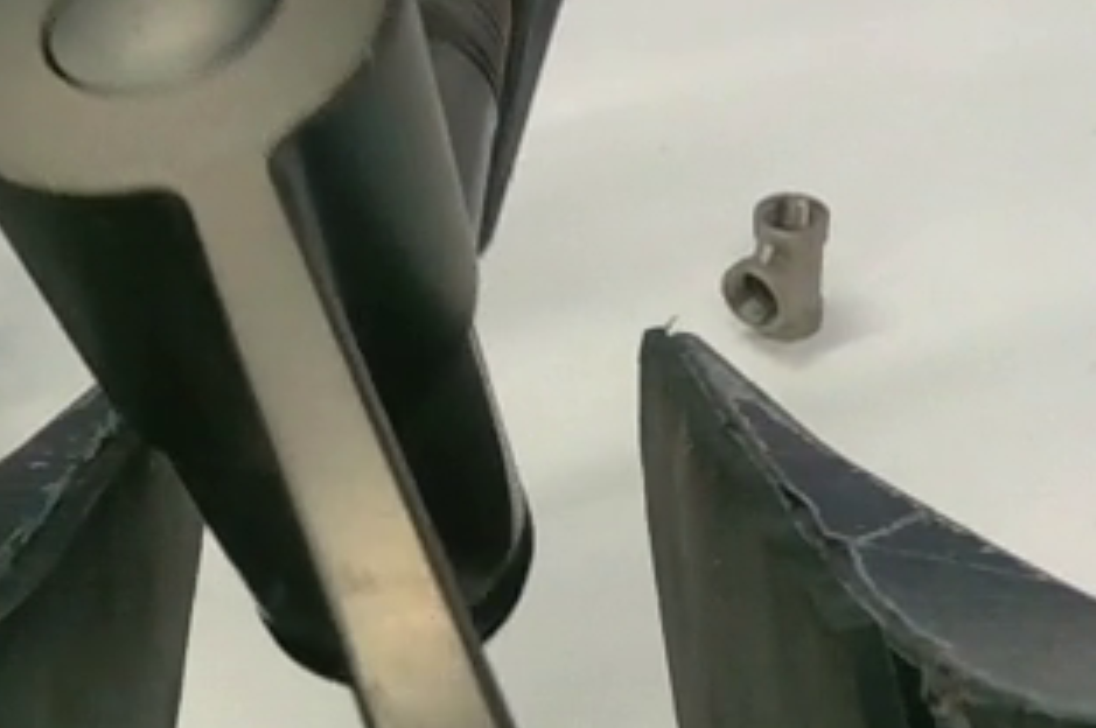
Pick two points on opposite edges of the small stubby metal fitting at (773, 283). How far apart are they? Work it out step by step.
Actual size ~ 4.9 cm
Edge pixels: (769, 336), (780, 193)
Apparent size = sqrt((780 - 769)**2 + (336 - 193)**2) = 143 px
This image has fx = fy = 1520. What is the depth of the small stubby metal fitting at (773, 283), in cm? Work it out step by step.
Distance = focal length * actual size / apparent size = 1520 * 4.9 / 143 = 52.1 cm
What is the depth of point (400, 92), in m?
0.09
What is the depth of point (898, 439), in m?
0.48
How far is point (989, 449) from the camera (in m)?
0.47
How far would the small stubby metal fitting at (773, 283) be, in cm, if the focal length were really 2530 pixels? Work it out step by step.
Distance = focal length * actual size / apparent size = 2530 * 4.9 / 143 = 86.7 cm
